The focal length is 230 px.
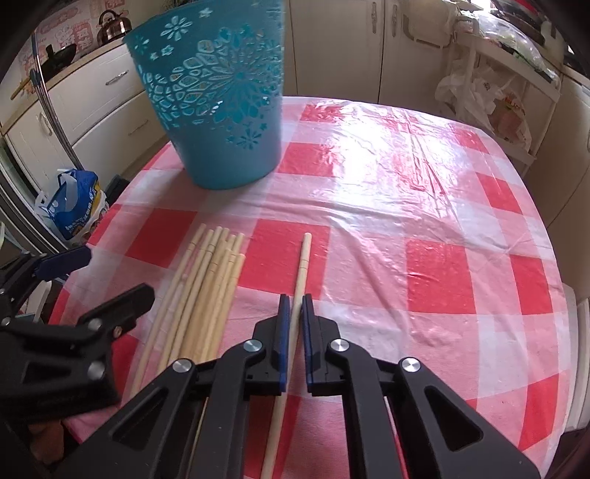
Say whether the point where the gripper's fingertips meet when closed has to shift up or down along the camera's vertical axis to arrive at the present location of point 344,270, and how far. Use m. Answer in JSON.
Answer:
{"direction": "up", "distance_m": 0.021}

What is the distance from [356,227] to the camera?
0.532 feet

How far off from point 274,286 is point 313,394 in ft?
0.26

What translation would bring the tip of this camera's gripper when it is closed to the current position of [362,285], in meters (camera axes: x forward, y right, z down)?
(0.007, 0.040, -0.012)

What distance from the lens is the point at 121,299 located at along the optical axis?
8.9cm

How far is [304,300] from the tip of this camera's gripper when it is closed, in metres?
0.01

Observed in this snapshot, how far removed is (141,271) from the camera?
0.491ft

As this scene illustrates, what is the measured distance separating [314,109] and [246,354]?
1.052 ft

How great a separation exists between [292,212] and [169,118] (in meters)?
0.12

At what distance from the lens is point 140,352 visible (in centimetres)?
11.4

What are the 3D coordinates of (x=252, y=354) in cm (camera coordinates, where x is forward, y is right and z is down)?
(7.3, -1.6, 3.8)

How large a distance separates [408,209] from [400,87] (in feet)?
2.76

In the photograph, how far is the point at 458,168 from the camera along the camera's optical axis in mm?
198

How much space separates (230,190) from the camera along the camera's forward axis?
0.19 m

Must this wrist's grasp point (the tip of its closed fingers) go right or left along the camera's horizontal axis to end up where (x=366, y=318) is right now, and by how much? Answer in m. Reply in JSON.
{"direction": "right", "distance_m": 0.040}

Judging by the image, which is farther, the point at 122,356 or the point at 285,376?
the point at 122,356

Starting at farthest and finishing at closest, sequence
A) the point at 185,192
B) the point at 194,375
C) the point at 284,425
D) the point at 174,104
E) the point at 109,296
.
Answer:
the point at 185,192
the point at 109,296
the point at 174,104
the point at 284,425
the point at 194,375

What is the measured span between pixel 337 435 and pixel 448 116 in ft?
2.69

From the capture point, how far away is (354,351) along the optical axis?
0.07 meters

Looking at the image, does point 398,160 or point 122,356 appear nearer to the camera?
point 122,356

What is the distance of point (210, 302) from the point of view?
133 millimetres

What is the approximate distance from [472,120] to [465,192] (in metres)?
0.54

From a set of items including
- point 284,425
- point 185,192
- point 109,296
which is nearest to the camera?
point 284,425

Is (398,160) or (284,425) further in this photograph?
(398,160)

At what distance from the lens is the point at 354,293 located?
134mm

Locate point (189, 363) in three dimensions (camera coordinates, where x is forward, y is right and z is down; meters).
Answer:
(0.065, -0.037, 0.041)

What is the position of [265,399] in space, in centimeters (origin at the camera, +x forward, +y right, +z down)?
(10.1, -1.7, 8.2)
